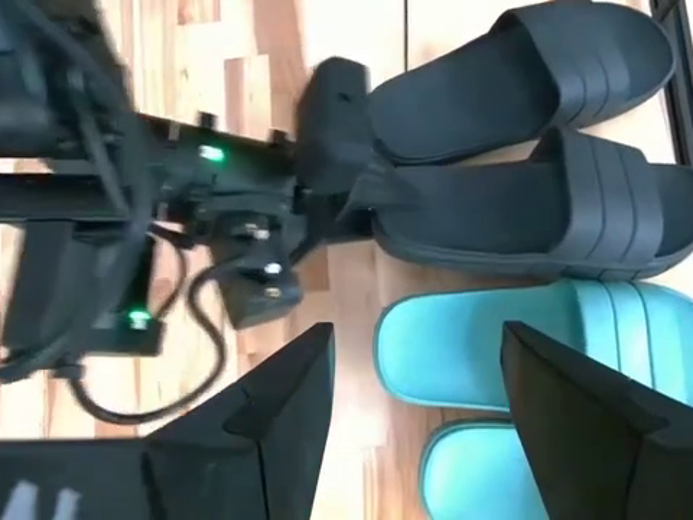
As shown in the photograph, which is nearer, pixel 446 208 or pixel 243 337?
pixel 446 208

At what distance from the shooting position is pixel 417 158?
34.9cm

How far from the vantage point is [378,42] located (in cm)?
44.2

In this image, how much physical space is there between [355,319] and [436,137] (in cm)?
17.1

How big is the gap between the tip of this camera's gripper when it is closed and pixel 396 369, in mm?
226

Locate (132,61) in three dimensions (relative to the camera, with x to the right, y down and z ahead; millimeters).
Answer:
(-208, -194, 469)

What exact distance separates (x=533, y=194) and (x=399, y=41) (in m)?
0.229

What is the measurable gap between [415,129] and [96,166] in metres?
0.227

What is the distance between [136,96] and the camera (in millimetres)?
465

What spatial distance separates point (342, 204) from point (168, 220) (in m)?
0.087

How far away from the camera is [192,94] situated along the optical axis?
0.458 m

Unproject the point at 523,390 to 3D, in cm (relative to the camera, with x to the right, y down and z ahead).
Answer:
(3.5, 2.6, 9.0)

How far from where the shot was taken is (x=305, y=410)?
78 mm

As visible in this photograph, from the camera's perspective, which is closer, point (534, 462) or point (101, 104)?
point (534, 462)

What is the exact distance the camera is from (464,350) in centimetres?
32.8

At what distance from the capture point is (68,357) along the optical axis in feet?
0.665

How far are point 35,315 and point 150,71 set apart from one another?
34.8 centimetres

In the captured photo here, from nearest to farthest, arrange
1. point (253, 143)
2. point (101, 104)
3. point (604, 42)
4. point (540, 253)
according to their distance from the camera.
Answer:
1. point (101, 104)
2. point (253, 143)
3. point (540, 253)
4. point (604, 42)

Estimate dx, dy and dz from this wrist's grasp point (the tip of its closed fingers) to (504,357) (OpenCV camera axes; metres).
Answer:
(0.017, 0.003, -0.006)

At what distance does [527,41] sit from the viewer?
0.346 meters

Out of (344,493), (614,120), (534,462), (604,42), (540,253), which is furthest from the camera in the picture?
(344,493)

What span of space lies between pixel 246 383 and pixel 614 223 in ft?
0.891

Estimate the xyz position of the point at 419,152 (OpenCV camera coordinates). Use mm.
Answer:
(56, -81, 349)

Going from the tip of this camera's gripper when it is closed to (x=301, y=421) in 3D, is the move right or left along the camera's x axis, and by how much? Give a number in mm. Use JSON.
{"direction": "left", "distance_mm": 26}

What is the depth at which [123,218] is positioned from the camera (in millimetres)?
203

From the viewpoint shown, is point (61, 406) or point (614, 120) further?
point (61, 406)

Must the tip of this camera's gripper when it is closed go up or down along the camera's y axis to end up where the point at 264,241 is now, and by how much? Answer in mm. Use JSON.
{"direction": "up", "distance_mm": 28}
